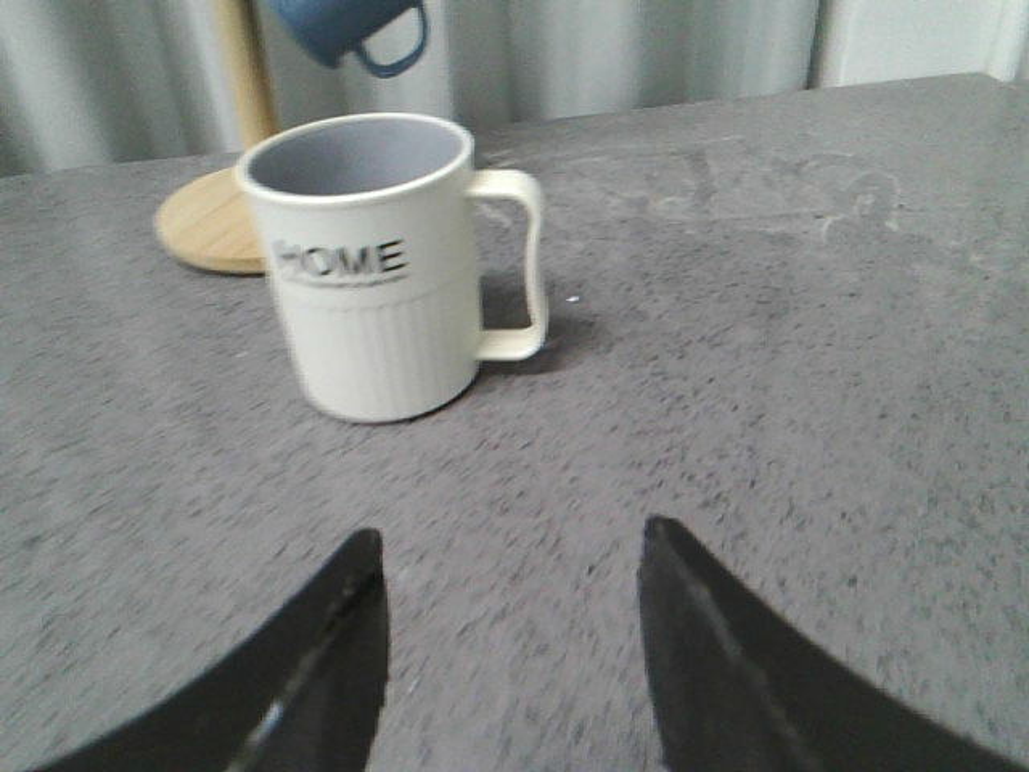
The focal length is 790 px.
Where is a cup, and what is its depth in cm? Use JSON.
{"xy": [359, 200], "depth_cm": 25.1}
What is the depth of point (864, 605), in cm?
23.0
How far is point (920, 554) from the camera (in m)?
0.243
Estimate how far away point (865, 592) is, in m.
0.233
